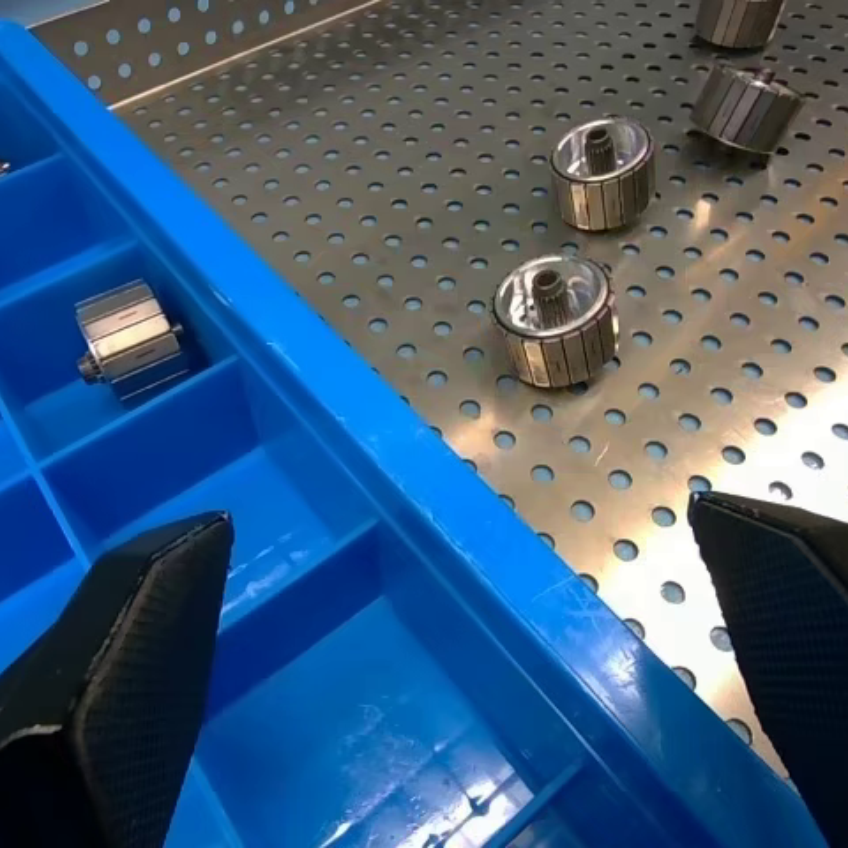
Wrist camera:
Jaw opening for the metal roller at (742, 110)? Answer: 3.7 centimeters
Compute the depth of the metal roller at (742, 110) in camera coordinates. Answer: 27.9 centimeters
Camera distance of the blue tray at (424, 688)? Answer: 16.6 centimeters
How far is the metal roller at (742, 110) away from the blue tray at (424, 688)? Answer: 25.8 centimeters
